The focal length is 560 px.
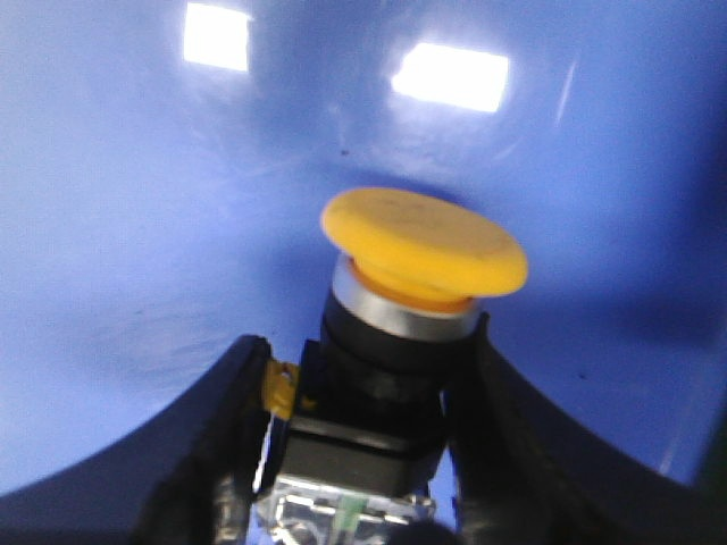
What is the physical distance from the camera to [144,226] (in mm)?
133

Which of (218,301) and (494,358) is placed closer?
(494,358)

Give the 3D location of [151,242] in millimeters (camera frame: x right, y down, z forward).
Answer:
(-51, -1, 134)

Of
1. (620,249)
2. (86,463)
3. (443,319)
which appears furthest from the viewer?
(620,249)

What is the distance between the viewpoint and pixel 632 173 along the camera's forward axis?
130 mm

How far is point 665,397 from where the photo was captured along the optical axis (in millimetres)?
151

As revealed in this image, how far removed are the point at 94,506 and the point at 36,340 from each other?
97 mm

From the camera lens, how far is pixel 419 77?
12.2 cm

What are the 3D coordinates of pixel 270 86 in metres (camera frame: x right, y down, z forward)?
(-0.020, -0.035, 0.122)

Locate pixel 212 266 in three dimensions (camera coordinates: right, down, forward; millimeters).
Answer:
(-37, 5, 137)

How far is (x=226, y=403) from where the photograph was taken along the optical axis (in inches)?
3.68

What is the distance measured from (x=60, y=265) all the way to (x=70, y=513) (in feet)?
0.295

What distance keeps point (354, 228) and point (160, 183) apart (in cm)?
5.2

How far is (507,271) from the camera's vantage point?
106 mm

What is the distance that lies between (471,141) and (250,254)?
2.32 inches

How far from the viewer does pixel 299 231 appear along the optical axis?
0.134m

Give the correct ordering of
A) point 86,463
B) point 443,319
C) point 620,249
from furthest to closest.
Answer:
point 620,249 → point 443,319 → point 86,463

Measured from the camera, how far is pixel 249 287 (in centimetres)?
13.9

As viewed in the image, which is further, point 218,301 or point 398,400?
point 218,301

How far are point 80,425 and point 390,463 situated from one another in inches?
3.65

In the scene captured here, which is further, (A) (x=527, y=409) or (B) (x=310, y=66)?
(B) (x=310, y=66)

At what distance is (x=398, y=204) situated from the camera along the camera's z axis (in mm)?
119

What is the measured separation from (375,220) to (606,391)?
0.087 metres
